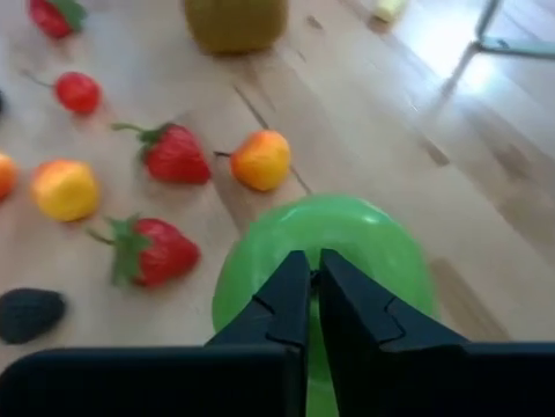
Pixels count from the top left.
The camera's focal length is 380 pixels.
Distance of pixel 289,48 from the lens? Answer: about 272 mm
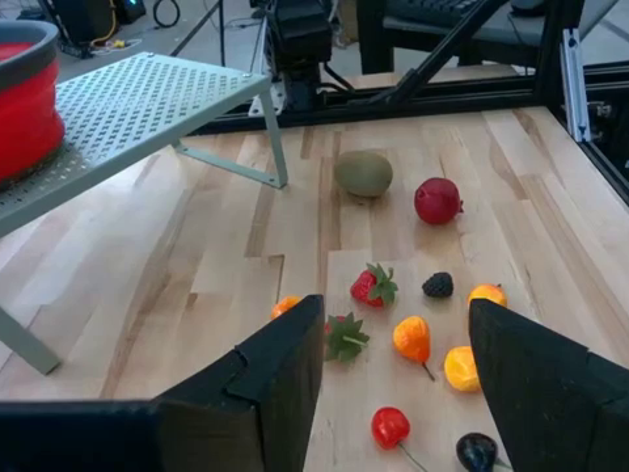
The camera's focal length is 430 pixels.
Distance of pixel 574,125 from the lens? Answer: about 525 mm
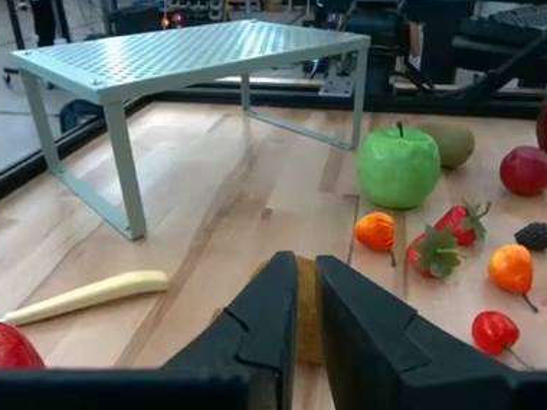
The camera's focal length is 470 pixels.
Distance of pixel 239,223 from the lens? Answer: about 356 mm
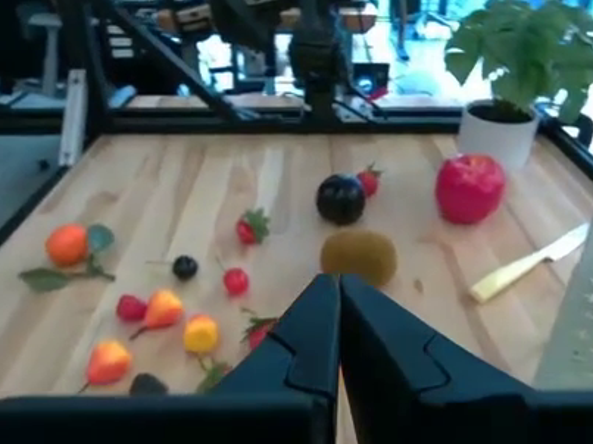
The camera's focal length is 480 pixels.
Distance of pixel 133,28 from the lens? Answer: about 720 mm
